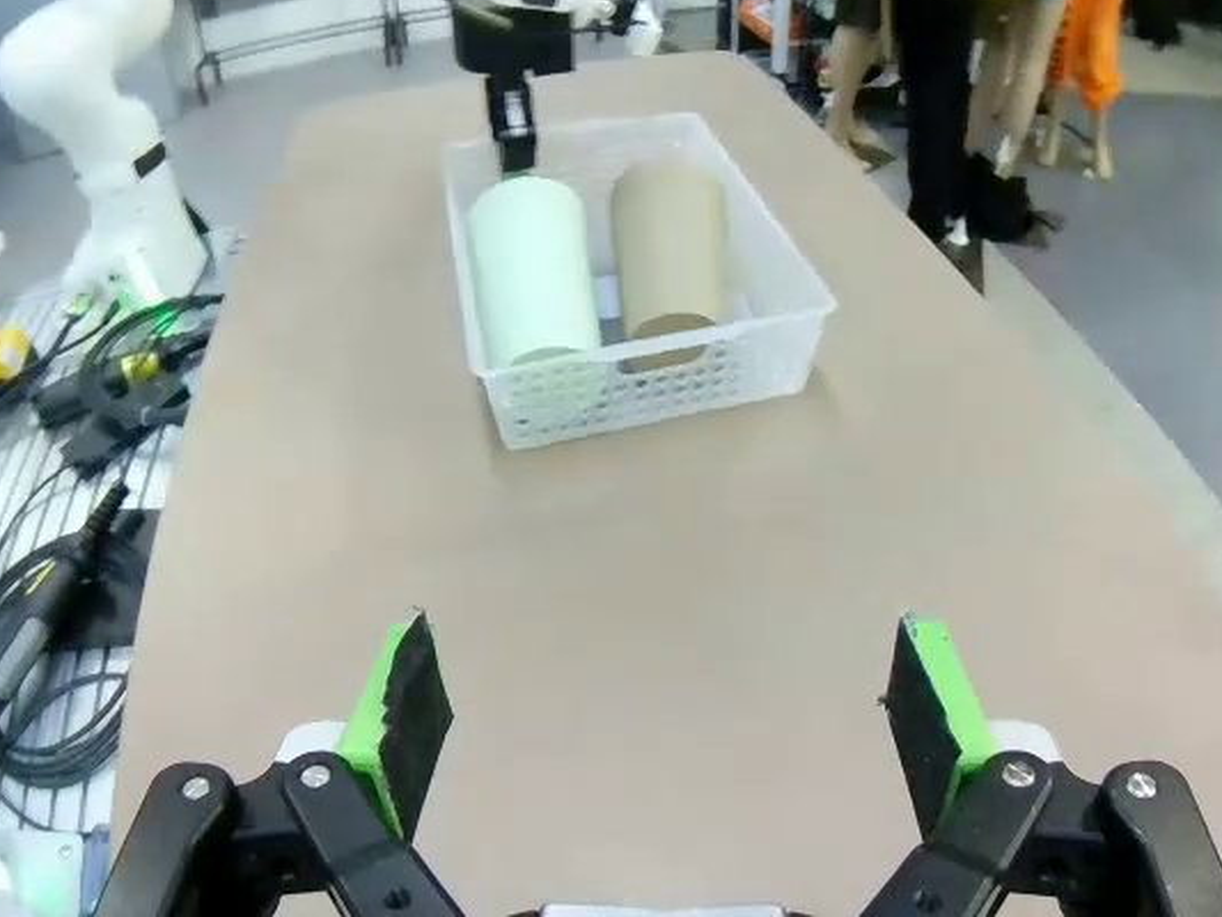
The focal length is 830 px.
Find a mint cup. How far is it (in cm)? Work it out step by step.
Pixel: (530, 262)
Edges: (473, 275), (590, 261)
Apparent size = sqrt((590 - 473)**2 + (275 - 261)**2) = 118 px
Physical size ~ 7.5 cm
Distance = focal length * physical size / apparent size = 830 * 7.5 / 118 = 52.8 cm
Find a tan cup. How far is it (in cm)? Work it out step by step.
Pixel: (670, 239)
Edges: (616, 249), (726, 247)
Apparent size = sqrt((726 - 616)**2 + (249 - 247)**2) = 110 px
Physical size ~ 7.1 cm
Distance = focal length * physical size / apparent size = 830 * 7.1 / 110 = 53.6 cm
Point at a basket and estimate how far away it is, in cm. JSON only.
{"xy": [636, 393], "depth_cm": 48.5}
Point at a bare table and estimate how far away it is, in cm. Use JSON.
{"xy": [684, 571], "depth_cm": 42.7}
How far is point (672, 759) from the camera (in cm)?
34.7
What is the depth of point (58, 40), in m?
0.60
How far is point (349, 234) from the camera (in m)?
0.70
